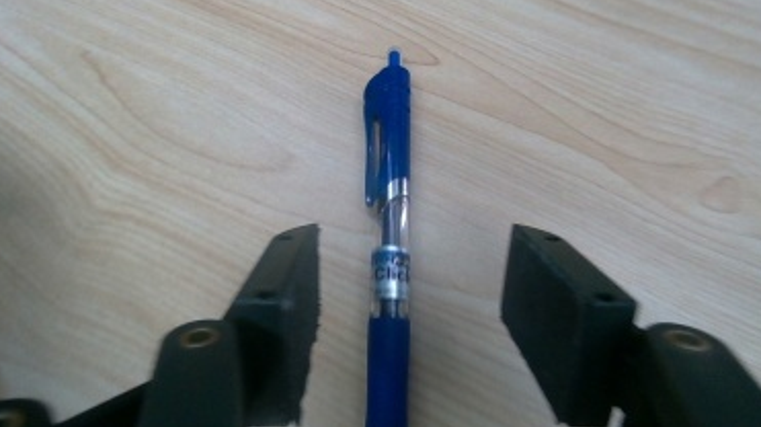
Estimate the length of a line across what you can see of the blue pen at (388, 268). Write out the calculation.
True size ≈ 1.1 cm
Opposite edges: (372, 268), (409, 268)
Apparent size = 409 - 372 = 37 px
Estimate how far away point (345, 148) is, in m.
0.153
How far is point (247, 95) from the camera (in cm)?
16.2
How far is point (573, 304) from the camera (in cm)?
7.3
